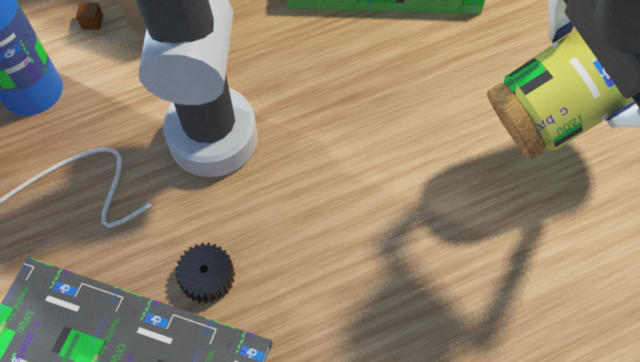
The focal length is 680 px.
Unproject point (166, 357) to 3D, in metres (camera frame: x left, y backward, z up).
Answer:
(0.121, -0.535, -0.139)

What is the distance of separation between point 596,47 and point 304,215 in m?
0.290

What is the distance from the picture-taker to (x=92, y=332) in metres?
0.544

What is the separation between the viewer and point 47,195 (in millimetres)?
617

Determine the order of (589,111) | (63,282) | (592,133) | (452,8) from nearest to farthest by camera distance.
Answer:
(589,111), (63,282), (592,133), (452,8)

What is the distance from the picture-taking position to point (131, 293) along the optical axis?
22.01 inches

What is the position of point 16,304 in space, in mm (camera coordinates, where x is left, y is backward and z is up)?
(248, -555, -101)

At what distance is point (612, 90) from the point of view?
508 millimetres

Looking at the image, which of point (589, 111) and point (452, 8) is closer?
point (589, 111)

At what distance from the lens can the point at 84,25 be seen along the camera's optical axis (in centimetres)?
70.2

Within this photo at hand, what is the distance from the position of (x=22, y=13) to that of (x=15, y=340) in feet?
0.902

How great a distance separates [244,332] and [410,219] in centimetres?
17.7

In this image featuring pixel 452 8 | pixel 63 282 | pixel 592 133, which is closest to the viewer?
pixel 63 282

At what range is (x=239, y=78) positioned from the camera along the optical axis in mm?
677

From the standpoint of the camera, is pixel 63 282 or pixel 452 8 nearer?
pixel 63 282

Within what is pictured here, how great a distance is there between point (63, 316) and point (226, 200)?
0.547 feet

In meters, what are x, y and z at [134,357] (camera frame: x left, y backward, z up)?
(0.146, -0.535, -0.140)

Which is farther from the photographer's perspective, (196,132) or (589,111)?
(196,132)

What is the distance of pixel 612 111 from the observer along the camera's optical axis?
52.2 cm

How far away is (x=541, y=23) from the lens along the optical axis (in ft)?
2.328

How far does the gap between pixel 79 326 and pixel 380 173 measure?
291 mm

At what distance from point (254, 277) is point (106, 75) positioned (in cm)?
26.6

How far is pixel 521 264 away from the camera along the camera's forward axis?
1.919 ft
